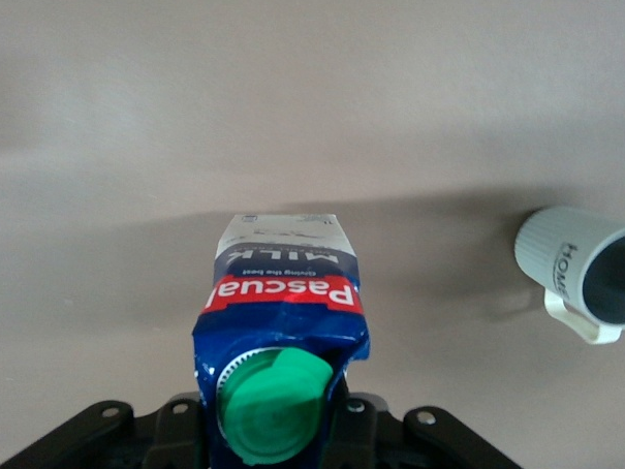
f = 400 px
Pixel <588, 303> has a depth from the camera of 323 mm.
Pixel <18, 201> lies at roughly 354 mm from the camera.
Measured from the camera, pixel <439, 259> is 389 mm away.
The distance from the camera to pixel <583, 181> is 378 mm.
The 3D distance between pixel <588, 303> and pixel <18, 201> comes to 496 mm.
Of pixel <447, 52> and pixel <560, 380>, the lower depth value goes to pixel <447, 52>.
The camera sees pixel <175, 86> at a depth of 337 mm.
